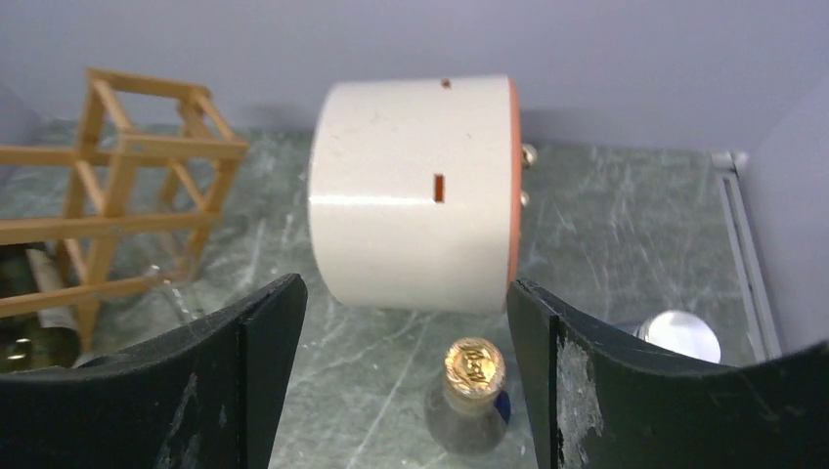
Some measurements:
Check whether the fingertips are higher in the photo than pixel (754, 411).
Yes.
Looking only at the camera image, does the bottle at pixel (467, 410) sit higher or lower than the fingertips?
Lower.
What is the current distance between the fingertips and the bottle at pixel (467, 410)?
9.0 centimetres.
